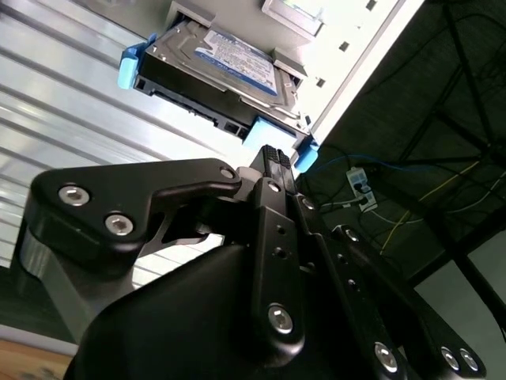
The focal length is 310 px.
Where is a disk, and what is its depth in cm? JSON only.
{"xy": [230, 66], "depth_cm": 20.4}
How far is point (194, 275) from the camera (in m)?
0.074
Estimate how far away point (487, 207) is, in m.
1.421
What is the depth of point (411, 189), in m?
1.376
